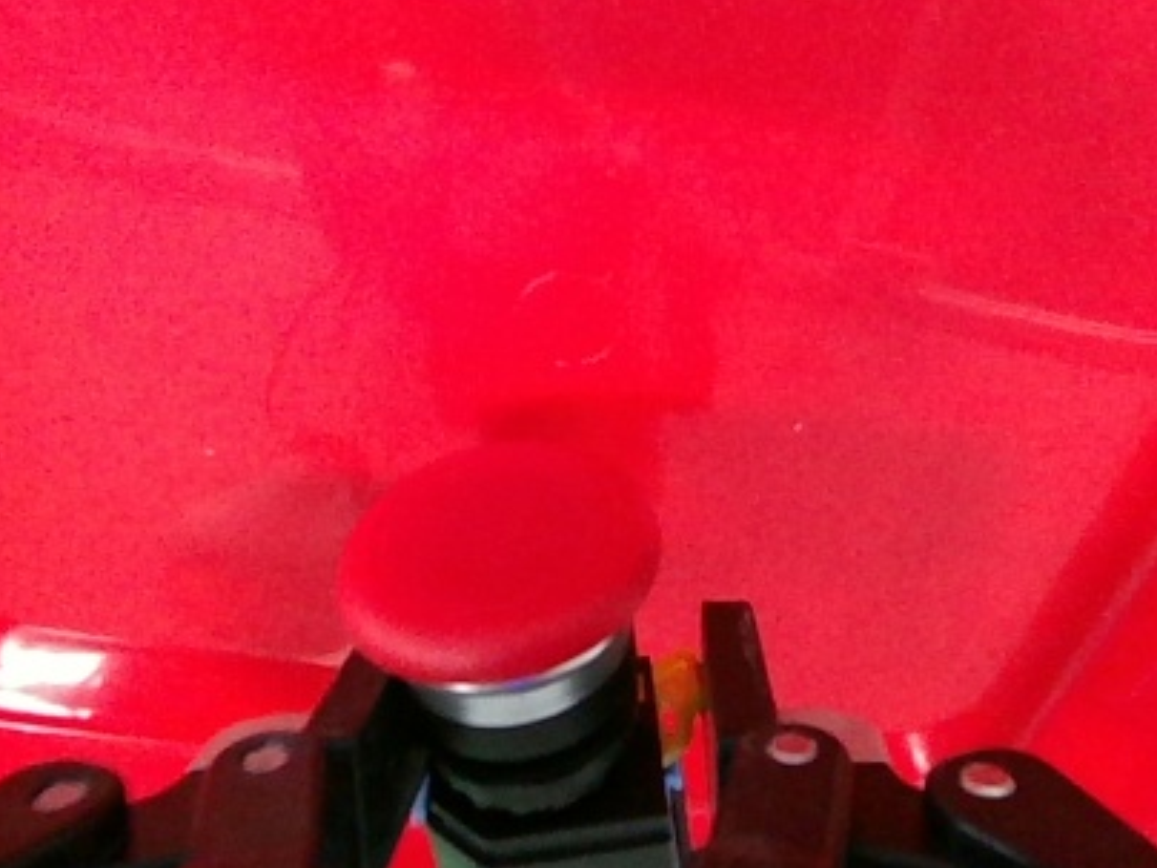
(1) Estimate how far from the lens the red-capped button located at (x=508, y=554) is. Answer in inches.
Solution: 5 inches
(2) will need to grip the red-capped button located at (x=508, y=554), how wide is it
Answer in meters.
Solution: 0.04 meters
